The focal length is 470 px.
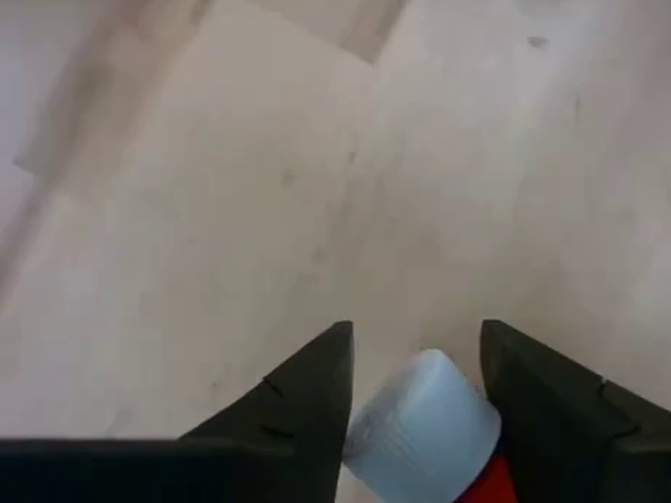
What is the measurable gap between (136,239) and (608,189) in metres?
0.12

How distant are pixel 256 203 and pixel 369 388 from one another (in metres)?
0.06

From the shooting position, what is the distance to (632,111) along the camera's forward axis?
0.12 m

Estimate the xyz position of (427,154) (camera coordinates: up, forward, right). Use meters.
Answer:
(0.026, 0.123, 0.024)

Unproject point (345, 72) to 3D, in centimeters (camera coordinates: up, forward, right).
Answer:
(4.7, 12.3, 0.3)

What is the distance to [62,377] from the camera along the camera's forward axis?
0.415 ft

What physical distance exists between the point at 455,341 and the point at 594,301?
0.04 metres

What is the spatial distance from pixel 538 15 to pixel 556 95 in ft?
0.07

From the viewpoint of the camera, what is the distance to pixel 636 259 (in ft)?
0.40

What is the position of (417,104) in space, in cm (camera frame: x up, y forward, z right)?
(3.9, 12.3, 2.2)

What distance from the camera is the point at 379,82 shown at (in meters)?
0.12

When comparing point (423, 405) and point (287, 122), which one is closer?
point (423, 405)

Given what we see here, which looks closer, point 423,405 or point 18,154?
point 423,405

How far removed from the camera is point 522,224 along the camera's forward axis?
0.403 ft

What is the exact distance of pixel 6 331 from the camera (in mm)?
127

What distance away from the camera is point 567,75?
0.400 ft

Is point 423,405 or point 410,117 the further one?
point 410,117

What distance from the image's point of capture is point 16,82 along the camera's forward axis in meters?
0.12

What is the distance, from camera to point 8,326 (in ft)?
0.42

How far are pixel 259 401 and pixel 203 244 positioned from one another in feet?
0.21

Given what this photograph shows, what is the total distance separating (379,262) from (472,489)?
59mm
